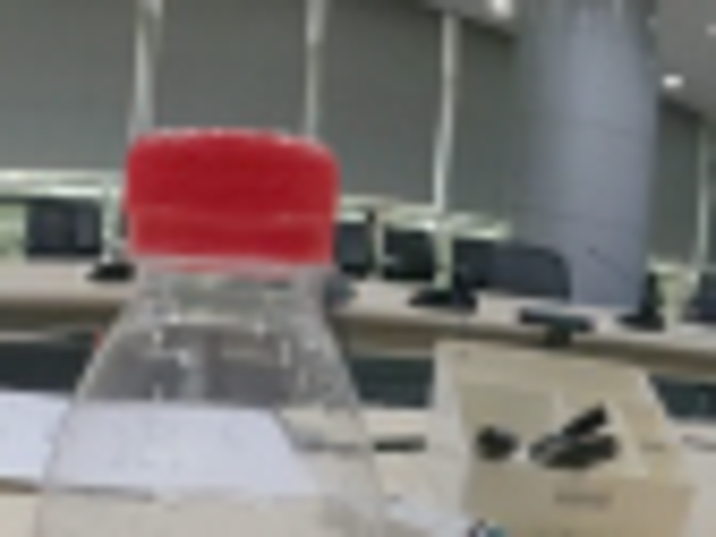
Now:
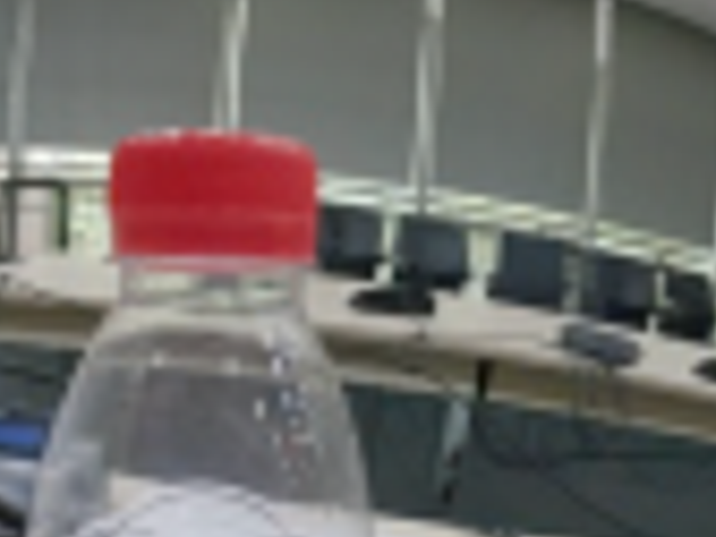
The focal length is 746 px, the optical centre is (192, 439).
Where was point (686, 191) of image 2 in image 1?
[402, 153]
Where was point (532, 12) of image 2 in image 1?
[248, 1]
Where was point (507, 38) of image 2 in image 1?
[222, 27]
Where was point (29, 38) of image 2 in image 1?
out of view
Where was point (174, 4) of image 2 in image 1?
out of view
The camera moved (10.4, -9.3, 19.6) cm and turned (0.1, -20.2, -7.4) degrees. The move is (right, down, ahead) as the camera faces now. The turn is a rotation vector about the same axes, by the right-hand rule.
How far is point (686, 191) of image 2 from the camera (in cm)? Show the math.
In image 1: (402, 153)
Lens distortion: too large to triangulate
Depth by eye ≈ 457.7 cm
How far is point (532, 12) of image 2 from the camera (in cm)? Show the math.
In image 1: (248, 1)
Lens distortion: too large to triangulate
Depth by eye ≈ 426.5 cm
